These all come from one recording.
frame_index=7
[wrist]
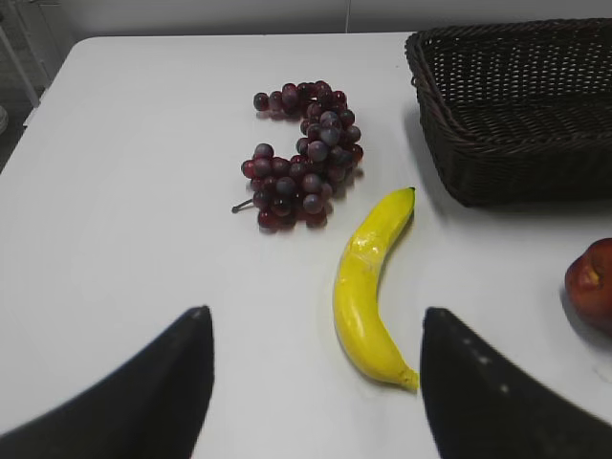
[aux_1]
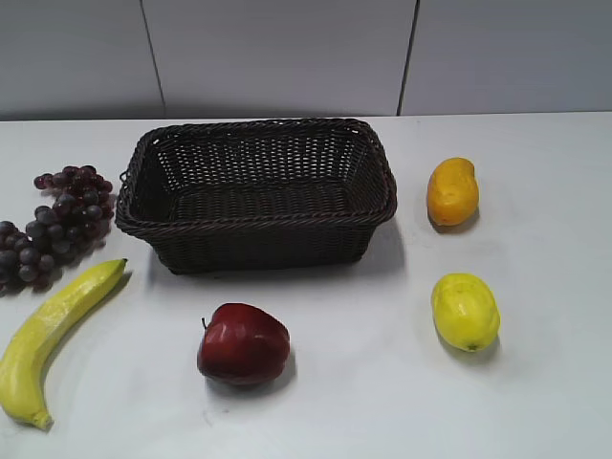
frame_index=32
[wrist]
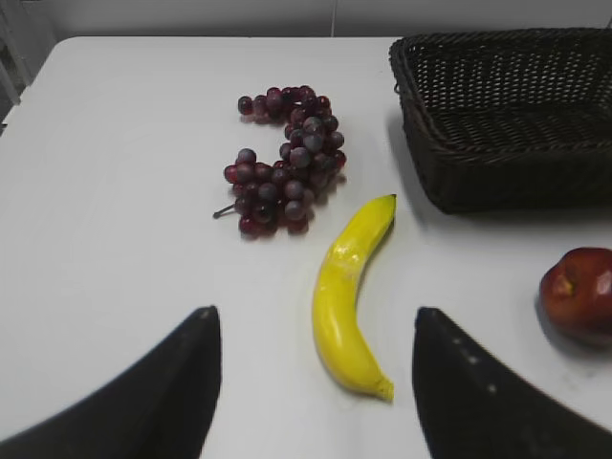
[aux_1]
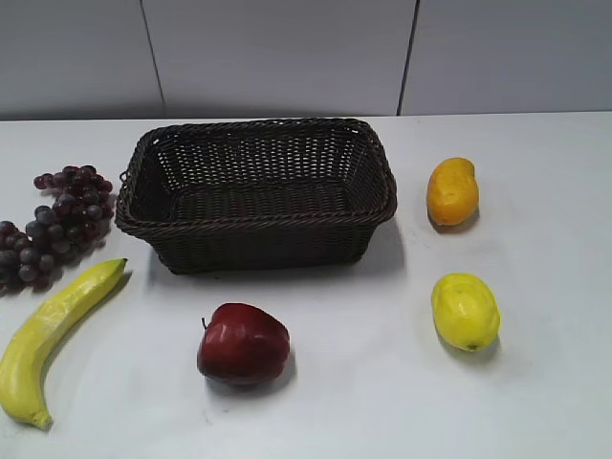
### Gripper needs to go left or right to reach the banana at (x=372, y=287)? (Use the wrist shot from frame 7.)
Right!

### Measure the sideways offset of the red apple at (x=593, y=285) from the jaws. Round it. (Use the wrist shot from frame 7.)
Roughly 21 cm to the right for the red apple at (x=593, y=285).

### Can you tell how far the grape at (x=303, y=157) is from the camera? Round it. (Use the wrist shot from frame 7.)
48 cm, roughly.

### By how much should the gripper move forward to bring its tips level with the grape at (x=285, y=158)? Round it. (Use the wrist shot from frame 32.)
37 cm along the approach axis.

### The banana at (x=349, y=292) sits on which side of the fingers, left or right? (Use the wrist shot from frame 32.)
From what I can see, right.

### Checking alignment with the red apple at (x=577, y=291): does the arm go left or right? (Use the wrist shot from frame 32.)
Should be right.

